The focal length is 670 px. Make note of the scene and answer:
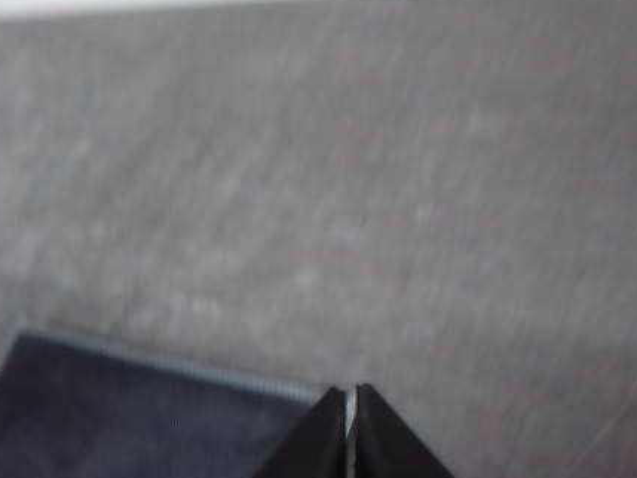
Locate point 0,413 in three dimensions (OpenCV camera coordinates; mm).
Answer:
(-199, 110, 433)

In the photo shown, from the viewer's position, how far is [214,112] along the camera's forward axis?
0.586 m

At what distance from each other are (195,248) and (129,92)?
0.773ft

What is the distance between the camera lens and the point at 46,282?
0.511 meters

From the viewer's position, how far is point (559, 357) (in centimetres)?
34.9

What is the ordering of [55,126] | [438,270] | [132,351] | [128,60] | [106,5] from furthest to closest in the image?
1. [106,5]
2. [128,60]
3. [55,126]
4. [132,351]
5. [438,270]

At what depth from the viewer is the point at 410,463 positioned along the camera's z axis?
3.64 inches

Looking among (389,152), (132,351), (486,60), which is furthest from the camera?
(486,60)

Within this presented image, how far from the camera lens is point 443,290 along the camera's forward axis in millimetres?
398

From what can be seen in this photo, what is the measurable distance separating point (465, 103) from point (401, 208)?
0.353ft

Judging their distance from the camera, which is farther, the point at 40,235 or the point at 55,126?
the point at 55,126

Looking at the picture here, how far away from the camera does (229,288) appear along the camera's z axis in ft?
1.481

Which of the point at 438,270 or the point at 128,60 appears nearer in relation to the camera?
the point at 438,270

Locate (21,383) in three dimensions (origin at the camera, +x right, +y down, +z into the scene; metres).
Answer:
(-0.189, 0.092, 0.437)

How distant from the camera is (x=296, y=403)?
37.9cm

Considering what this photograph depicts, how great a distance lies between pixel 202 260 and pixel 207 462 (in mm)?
151

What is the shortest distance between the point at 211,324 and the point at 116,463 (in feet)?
0.323

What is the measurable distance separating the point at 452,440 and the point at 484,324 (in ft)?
0.231

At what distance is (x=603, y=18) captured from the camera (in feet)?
1.679

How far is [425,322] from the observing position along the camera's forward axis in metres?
0.387

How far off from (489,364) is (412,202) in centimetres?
13.3

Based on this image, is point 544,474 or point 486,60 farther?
point 486,60

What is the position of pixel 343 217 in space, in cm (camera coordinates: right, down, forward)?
(1.7, -1.5, 46.0)
